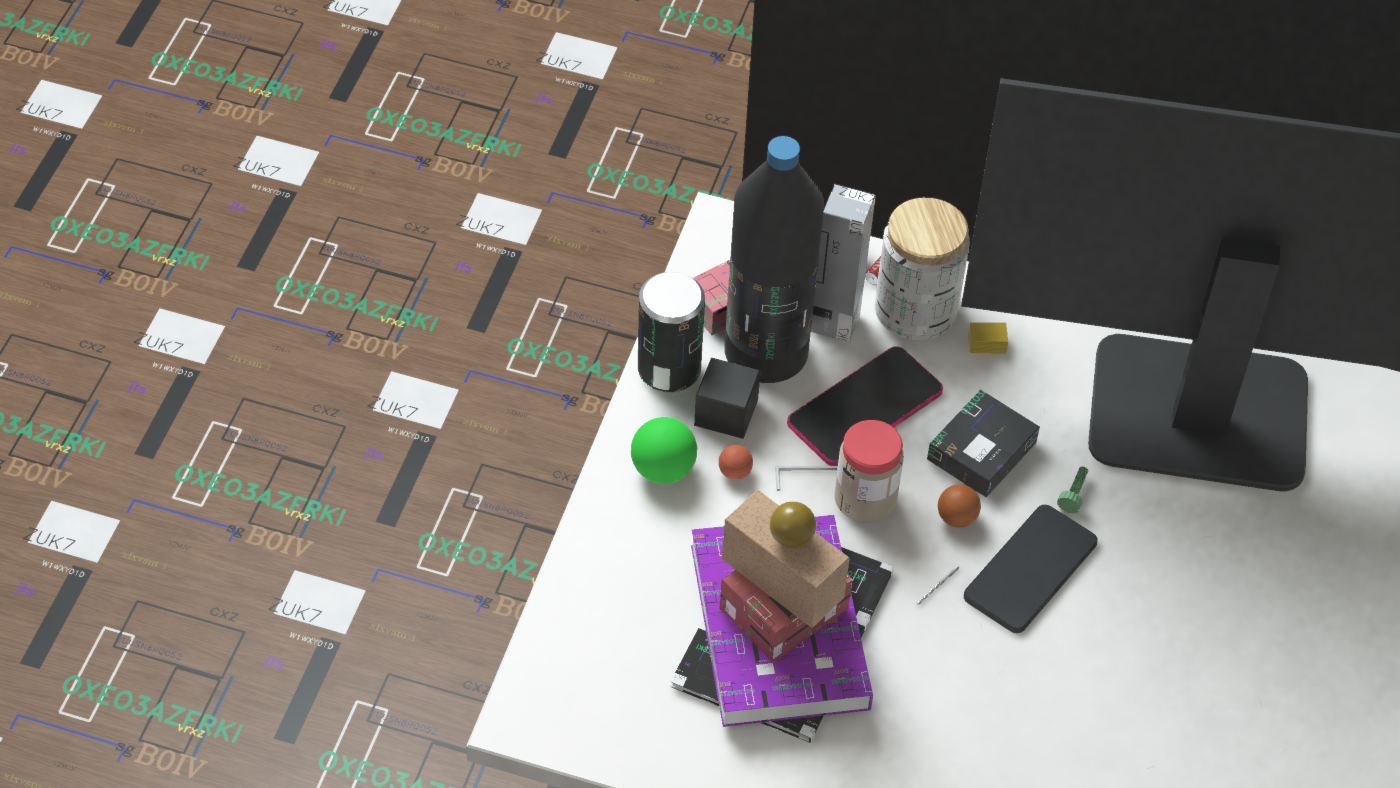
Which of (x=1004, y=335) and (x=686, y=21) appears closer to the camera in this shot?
(x=1004, y=335)

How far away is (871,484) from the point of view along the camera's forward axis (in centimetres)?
263.7

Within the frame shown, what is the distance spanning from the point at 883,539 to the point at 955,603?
0.100 m

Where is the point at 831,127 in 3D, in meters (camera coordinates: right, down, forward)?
(0.154, -0.311, 3.164)

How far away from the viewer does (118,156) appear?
13.402 feet

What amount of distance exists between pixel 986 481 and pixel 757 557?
1.022ft

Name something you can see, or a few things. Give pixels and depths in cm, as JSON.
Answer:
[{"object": "jar", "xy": [922, 269], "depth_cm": 274.3}]

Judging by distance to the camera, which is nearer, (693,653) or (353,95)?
(693,653)

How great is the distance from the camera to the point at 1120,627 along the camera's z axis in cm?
263.1

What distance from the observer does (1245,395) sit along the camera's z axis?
2.796 m

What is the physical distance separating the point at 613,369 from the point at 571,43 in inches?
25.63

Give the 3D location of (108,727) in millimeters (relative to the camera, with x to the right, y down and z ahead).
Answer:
(-762, 430, 3491)

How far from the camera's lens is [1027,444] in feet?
8.981

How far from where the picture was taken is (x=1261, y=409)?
278.6 cm

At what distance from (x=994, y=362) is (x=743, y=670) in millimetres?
485

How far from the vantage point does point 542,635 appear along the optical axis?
2.604m

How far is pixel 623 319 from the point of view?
392.7 cm

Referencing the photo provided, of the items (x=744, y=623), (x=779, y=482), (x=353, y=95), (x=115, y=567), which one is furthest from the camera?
(x=353, y=95)
